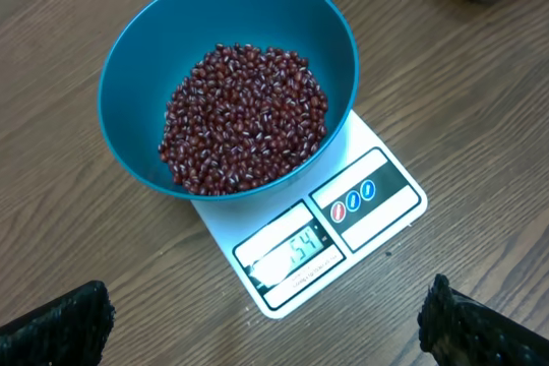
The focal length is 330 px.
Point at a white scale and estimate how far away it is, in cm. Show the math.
Position in the image: (295, 233)
Opposite edges: (231, 264), (393, 155)
Span in pixels = √((393 − 231)² + (264 − 155)²) = 195 px
Physical span ≈ 15.2 cm
Depth = focal length × physical span ÷ span in pixels = 330 × 15.2 ÷ 195 = 25.7 cm
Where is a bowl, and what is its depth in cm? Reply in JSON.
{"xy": [175, 31], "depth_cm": 25.7}
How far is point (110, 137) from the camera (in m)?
0.202
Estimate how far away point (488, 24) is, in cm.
30.6
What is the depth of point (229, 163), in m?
0.240
